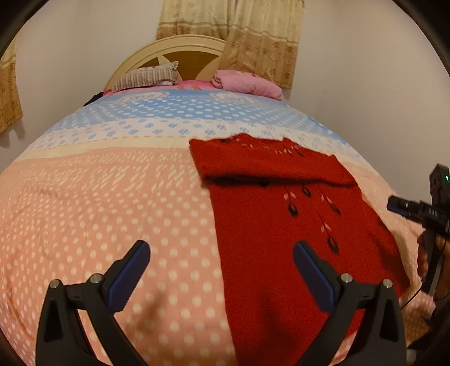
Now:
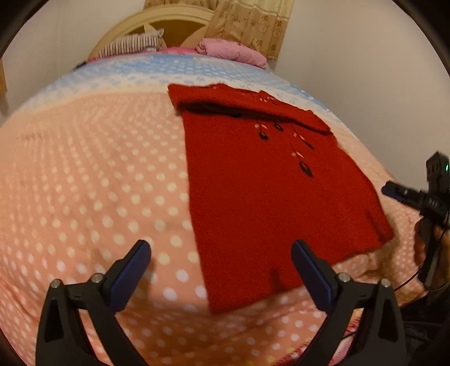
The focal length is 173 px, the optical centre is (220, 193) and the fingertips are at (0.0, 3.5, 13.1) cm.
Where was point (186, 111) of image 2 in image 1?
[213, 184]
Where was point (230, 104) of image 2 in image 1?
[259, 173]
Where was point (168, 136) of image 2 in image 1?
[196, 221]
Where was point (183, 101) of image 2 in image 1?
[210, 174]
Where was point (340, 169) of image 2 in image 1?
[364, 230]
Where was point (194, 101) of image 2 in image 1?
[222, 174]
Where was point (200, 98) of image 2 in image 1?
[228, 171]
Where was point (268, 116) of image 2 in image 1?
[296, 180]
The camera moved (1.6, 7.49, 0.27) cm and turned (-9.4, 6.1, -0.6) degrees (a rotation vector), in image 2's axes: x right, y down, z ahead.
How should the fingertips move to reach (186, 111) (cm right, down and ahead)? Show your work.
Match in image 1: (213, 184)
Lens distortion: too large to triangulate
Depth ≈ 25.8 cm
Right of the camera ≈ -5.6 cm
Down from the camera ≈ -13.5 cm
From the fingertips = (right, down, depth) − fingertips = (-5.6, -13.5, 25.8) − (0.0, 3.5, 13.1) = (-5.6, -17.0, 12.7) cm
Is that point where the fingertips would close? no
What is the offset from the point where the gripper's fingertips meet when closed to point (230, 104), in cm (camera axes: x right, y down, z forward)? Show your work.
Match in image 1: (259, 173)
Lens distortion: too large to triangulate
Depth ≈ 26.7 cm
Right of the camera ≈ 1.8 cm
Down from the camera ≈ -15.3 cm
From the fingertips = (right, down, depth) − fingertips = (1.8, -15.3, 26.7) − (0.0, 3.5, 13.1) = (1.8, -18.8, 13.6) cm
Is that point where the fingertips would close? no
